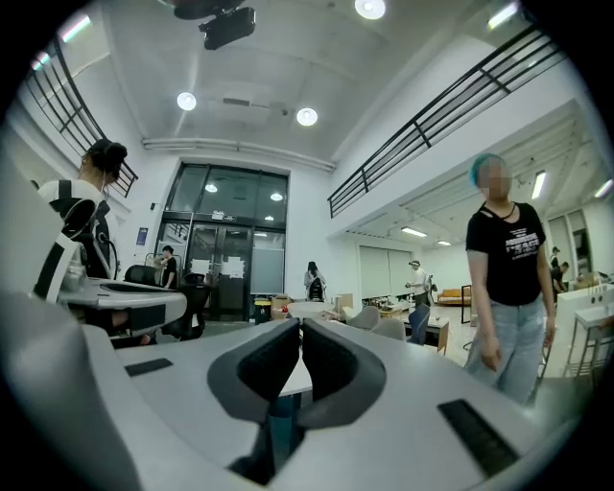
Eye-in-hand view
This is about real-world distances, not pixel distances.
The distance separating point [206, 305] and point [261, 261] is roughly 1.8 metres.
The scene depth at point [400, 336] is 0.8 metres.
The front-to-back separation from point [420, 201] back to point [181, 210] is 0.9 metres.
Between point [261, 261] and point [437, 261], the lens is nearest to point [261, 261].
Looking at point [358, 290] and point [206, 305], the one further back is point [358, 290].
